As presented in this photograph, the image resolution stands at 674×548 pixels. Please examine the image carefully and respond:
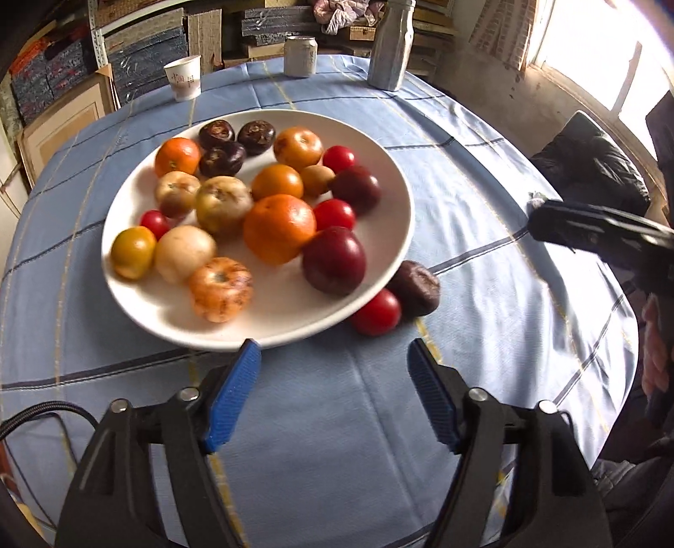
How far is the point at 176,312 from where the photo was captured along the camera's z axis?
0.485 feet

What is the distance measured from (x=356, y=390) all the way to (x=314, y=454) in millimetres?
48

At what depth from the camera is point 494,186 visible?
264mm

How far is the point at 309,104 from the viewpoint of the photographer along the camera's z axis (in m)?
0.332

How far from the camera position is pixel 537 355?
162 millimetres

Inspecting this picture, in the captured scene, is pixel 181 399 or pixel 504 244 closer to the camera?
pixel 181 399

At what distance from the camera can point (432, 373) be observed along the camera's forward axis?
86 mm

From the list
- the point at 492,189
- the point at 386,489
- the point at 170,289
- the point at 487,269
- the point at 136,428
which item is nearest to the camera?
the point at 136,428

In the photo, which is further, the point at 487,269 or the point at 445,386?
the point at 487,269

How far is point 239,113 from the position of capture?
23.6cm

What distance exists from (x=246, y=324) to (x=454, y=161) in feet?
1.032

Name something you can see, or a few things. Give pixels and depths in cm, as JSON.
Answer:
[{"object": "plate", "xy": [392, 236], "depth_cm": 17.9}]

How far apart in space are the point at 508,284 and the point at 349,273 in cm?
16.3

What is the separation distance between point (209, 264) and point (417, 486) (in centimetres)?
18.7

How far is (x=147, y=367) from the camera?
14.0 cm

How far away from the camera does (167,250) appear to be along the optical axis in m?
0.142

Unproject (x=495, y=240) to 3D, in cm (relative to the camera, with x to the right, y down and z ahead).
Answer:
(16.7, -3.8, 22.8)

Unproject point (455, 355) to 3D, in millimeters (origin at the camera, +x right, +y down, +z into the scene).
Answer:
(87, 56, 165)
